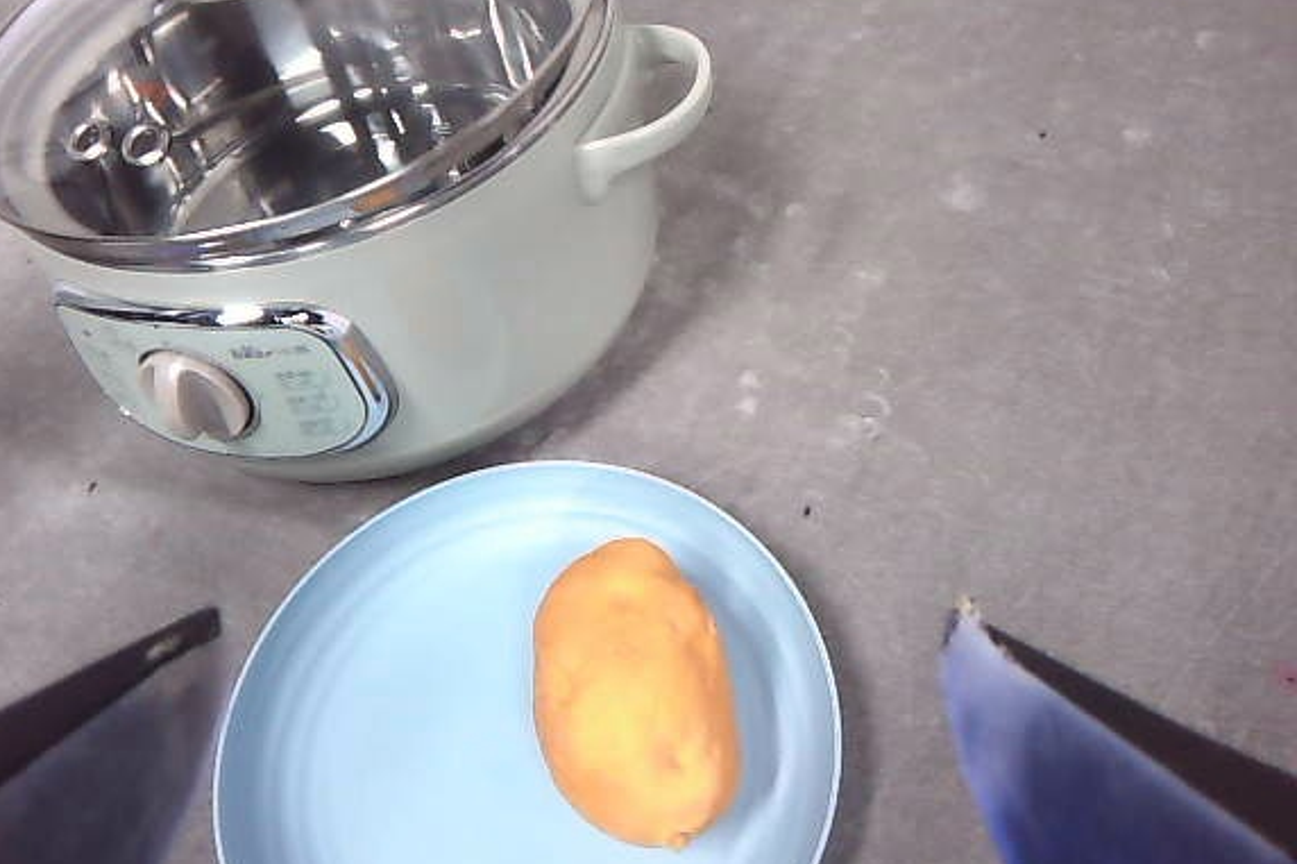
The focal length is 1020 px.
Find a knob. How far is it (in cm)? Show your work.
Pixel: (196, 395)
Opposite edges: (139, 379), (249, 421)
Span in pixels = √((249 − 139)² + (421 − 379)²) = 118 px
Real span ≈ 4.1 cm
Depth = focal length × real span / span in pixels = 1020 × 4.1 / 118 = 35.4 cm
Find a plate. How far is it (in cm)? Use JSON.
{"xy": [402, 844], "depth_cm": 32.8}
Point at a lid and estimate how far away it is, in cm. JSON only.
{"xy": [150, 119], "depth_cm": 44.0}
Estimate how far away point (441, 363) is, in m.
0.36
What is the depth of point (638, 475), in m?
0.37
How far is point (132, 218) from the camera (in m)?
0.40
